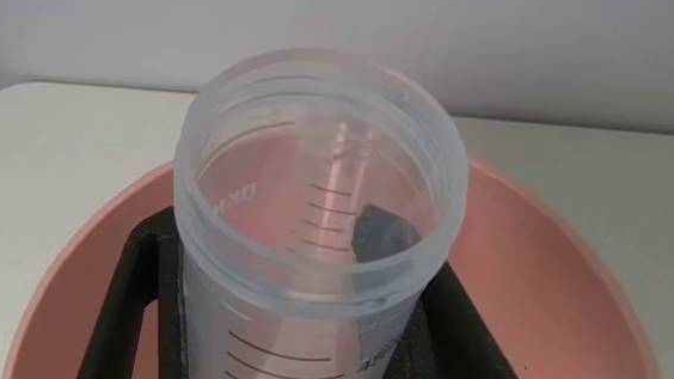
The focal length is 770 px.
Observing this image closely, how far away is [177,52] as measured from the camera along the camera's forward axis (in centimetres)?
29.5

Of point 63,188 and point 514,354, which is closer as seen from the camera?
point 514,354

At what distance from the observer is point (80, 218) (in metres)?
0.290

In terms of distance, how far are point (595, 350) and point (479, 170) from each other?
0.167 ft

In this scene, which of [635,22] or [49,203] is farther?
[49,203]

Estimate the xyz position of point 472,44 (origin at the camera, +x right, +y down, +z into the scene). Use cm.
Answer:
(4.3, -4.8, 27.3)

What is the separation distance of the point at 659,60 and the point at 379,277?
0.687ft

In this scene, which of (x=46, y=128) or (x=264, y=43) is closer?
(x=264, y=43)

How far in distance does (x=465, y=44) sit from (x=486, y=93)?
27 mm

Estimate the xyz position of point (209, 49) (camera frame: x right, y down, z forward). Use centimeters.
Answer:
(-4.9, -5.2, 29.1)

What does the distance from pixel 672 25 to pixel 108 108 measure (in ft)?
0.669

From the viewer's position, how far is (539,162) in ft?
0.965

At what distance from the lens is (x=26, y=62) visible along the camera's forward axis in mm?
313

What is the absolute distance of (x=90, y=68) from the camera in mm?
311

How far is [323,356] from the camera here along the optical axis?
0.098 metres

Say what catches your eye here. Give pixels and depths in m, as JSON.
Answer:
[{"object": "graduated tube", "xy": [310, 313], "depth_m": 0.091}]

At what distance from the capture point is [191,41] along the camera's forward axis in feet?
0.946

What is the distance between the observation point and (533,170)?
29.2 cm
